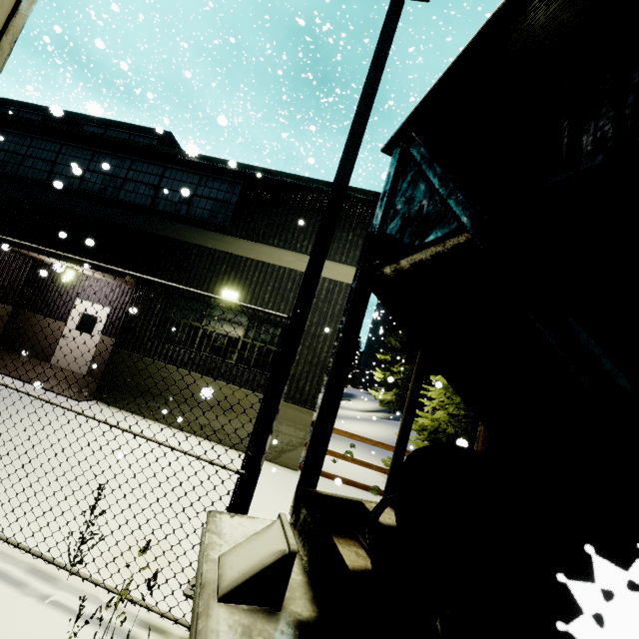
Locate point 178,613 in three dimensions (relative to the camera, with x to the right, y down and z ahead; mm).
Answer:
(-1359, 2827, 3072)

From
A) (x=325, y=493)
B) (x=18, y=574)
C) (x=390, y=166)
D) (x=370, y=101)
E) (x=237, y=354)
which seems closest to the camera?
(x=325, y=493)

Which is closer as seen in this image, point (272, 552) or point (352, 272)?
point (272, 552)

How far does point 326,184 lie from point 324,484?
26.2 feet

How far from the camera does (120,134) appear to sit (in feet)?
46.6

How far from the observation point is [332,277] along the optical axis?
8.77 metres

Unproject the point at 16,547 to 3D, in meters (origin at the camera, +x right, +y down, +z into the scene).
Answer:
(-3.05, 2.30, 3.22)

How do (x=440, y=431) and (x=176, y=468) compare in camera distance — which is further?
(x=440, y=431)

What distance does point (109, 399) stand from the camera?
8.78 metres

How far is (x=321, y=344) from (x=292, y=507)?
6376 mm

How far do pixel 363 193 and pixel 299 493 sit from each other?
27.7 feet

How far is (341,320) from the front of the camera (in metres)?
8.95

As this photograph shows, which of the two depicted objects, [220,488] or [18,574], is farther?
[220,488]

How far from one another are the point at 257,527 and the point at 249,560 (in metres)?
0.54

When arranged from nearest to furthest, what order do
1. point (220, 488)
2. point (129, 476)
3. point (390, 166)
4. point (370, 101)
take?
point (390, 166), point (370, 101), point (129, 476), point (220, 488)

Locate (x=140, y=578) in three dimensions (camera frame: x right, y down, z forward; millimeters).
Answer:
(-1870, 2704, 3334)

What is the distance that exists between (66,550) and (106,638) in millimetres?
1232

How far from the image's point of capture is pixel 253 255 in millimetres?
9117

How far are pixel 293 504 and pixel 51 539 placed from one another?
10.9 ft

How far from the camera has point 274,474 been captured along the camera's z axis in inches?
290

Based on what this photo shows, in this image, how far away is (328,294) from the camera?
869 cm

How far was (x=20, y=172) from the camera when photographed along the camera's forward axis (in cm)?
1062

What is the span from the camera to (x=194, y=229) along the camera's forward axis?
9.45 m
